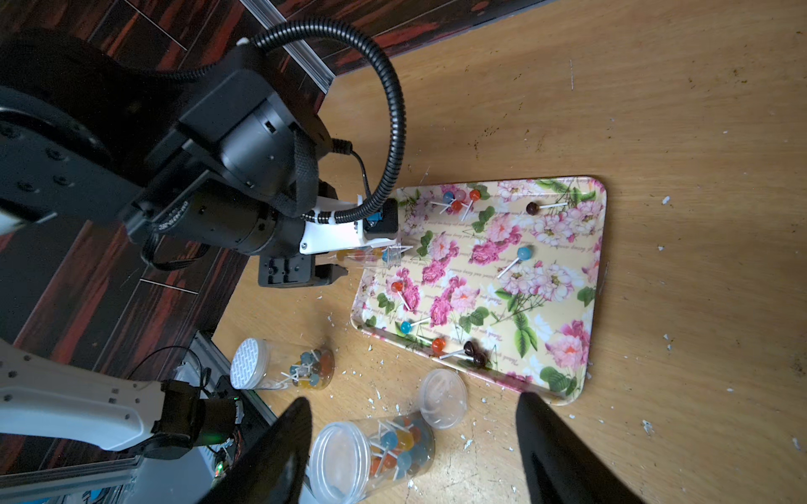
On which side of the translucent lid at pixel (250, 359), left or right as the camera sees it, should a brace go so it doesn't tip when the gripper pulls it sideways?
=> right
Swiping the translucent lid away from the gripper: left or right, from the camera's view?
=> left
